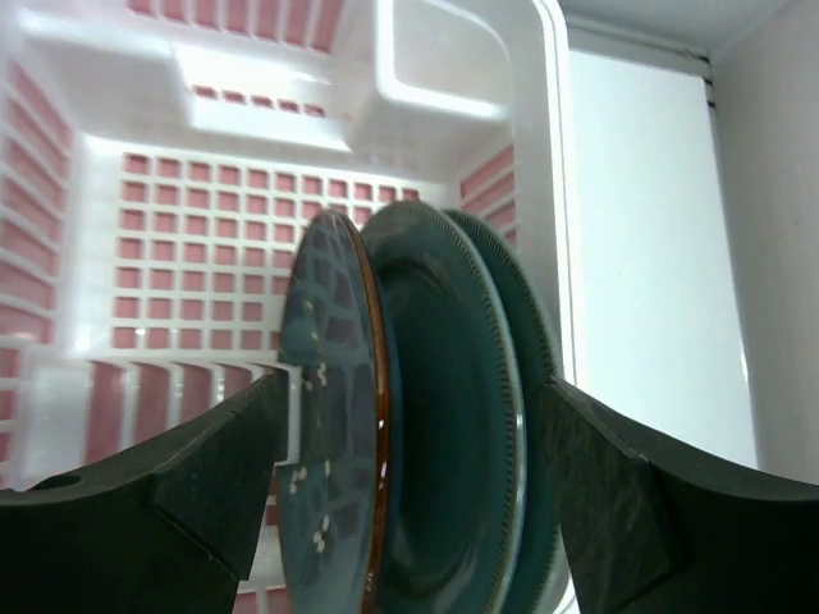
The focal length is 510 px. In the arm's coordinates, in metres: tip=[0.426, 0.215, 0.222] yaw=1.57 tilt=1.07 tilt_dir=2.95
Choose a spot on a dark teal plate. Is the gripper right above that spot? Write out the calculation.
Dark teal plate: pixel (448, 435)
Going straight down, the gripper lands at: (390, 388)
Offset right in the picture ≈ 0.037 m
Offset up in the picture ≈ -0.018 m
Picture right, in the arm's axes = (cos(yaw), sin(yaw)) = (cos(1.57), sin(1.57)) = (0.001, 1.000)
Picture up, in the arm's axes = (-sin(yaw), cos(yaw)) = (-1.000, 0.001)
Move = offset right · picture right + offset up · picture up = 0.037 · (0.001, 1.000) + (-0.018) · (-1.000, 0.001) = (0.018, 0.037) m
New position = tip + move = (0.426, 0.215) + (0.018, 0.037) = (0.444, 0.252) m
Length of the move = √(0.018² + 0.037²) = 0.041 m
Lined up (within 0.02 m)? 0.041 ≥ 0.02, so no
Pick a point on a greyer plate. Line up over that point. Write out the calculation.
Greyer plate: pixel (531, 346)
Going straight down, the gripper lands at: (390, 388)
Offset right in the picture ≈ 0.050 m
Offset up in the picture ≈ 0.015 m
Picture right, in the arm's axes = (cos(yaw), sin(yaw)) = (cos(1.57), sin(1.57)) = (0.001, 1.000)
Picture up, in the arm's axes = (-sin(yaw), cos(yaw)) = (-1.000, 0.001)
Move = offset right · picture right + offset up · picture up = 0.050 · (0.001, 1.000) + 0.015 · (-1.000, 0.001) = (-0.015, 0.050) m
New position = tip + move = (0.426, 0.215) + (-0.015, 0.050) = (0.411, 0.265) m
Length of the move = √((-0.015)² + 0.050²) = 0.052 m
Lined up to begin with (within 0.02 m)? 0.052 ≥ 0.02, so no
